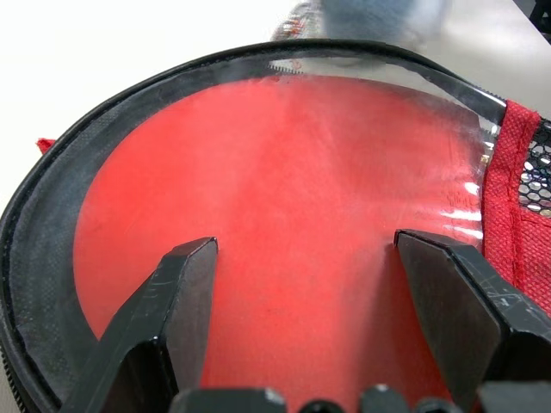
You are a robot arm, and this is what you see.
sensor-to-paddle located at (275, 224) distance ... 11.6 centimetres
sensor-to-spot at pixel (108, 126) distance ... 14.4 centimetres
sensor-to-spot at pixel (67, 283) distance ... 10.5 centimetres
sensor-to-spot at pixel (409, 117) distance ... 13.9 centimetres
sensor-to-spot at pixel (91, 238) distance ... 11.5 centimetres
